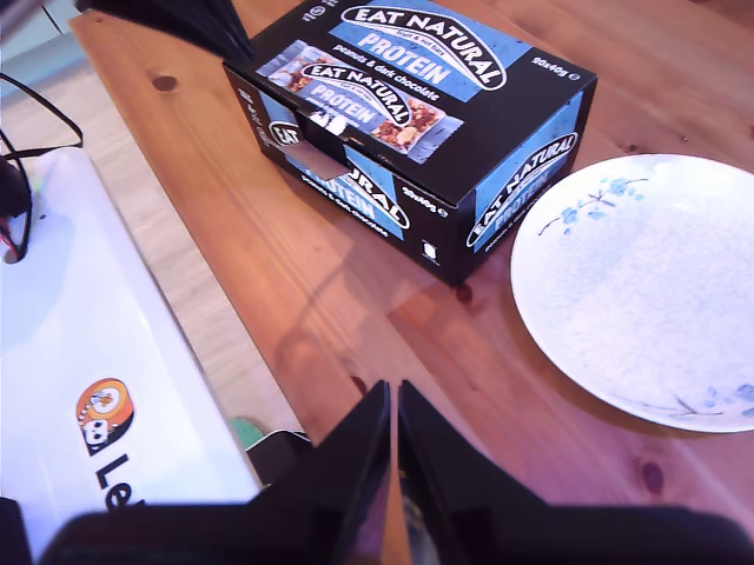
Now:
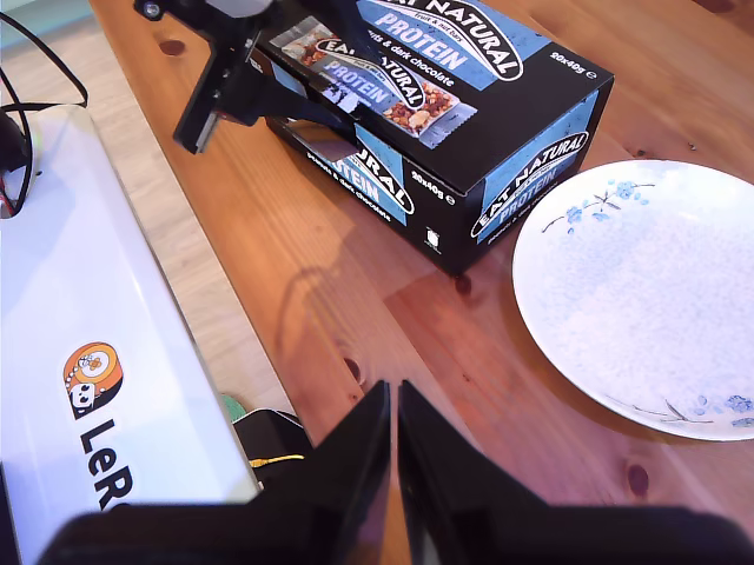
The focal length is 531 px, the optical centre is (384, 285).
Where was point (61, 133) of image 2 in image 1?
[62, 176]
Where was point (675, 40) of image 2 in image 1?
[658, 34]
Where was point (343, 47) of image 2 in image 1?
[328, 71]
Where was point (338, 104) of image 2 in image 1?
[327, 127]
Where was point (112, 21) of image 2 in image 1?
[104, 62]
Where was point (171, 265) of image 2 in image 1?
[180, 295]
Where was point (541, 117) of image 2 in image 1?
[526, 122]
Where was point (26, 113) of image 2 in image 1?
[24, 160]
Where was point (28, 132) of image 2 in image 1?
[26, 178]
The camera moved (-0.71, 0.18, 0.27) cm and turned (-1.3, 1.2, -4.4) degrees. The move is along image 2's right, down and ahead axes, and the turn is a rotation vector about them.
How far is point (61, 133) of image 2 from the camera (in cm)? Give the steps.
In image 1: (62, 176)
Lens distortion: small
Without the rotation = (62, 176) rotated by (1.3, -1.2, 4.4) degrees = (55, 137)
Disparity in x = 55 - 61 = -6 px, too small to triangulate
Depth by eye: about 45.2 cm
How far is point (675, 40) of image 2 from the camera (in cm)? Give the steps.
In image 1: (658, 34)
Lens distortion: small
Without the rotation = (658, 34) rotated by (1.3, -1.2, 4.4) degrees = (666, 43)
Disparity in x = 666 - 675 = -9 px, too small to triangulate
Depth by eye: about 48.4 cm
